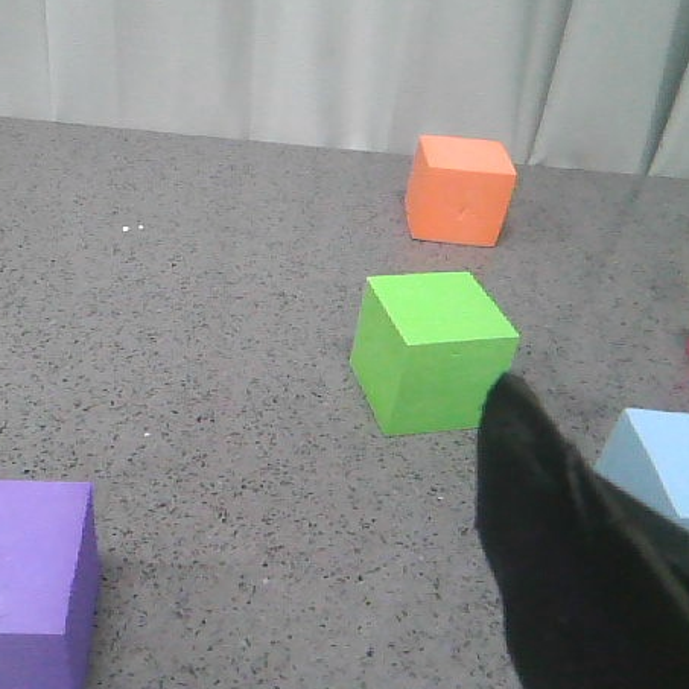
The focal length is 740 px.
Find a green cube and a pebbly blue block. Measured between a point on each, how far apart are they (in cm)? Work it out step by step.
Green cube: pixel (434, 339), depth ≈ 36.1 cm
Pebbly blue block: pixel (666, 458), depth ≈ 30.9 cm
Offset across the image ≈ 9.4 cm
Depth offset = 36.1 - 30.9 = 5.2 cm
Straight-line distance = √(offset across the image² + depth offset²) = √(9.4² + 5.2²) = 10.7 cm
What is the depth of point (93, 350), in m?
0.433
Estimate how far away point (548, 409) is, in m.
0.417
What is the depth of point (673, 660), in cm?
6.6
